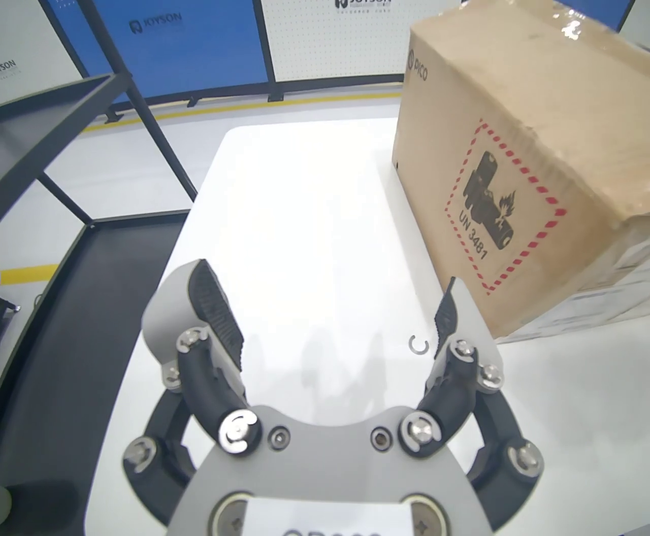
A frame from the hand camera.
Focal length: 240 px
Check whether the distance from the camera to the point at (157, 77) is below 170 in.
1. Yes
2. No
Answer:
1
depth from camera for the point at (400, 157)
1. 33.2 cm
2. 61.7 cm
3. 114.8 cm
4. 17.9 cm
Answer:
1
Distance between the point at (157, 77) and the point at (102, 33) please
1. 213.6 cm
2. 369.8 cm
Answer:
1
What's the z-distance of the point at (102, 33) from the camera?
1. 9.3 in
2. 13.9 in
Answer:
2
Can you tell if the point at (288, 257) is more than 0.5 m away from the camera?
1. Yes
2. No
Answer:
2
